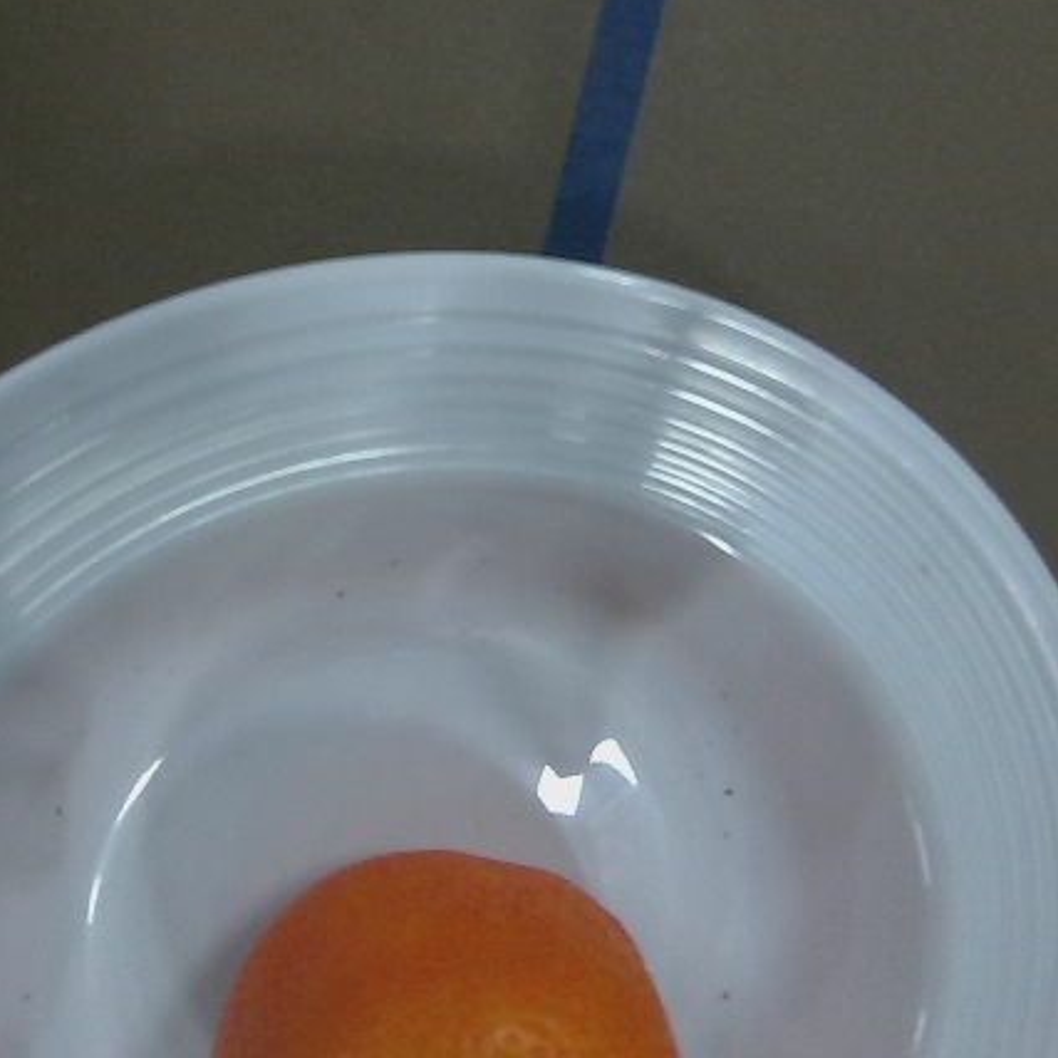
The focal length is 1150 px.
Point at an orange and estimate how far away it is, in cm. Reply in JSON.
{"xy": [417, 952], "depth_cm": 15.6}
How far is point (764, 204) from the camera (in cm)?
18.8
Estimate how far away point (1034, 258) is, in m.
0.197
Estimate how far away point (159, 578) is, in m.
0.152
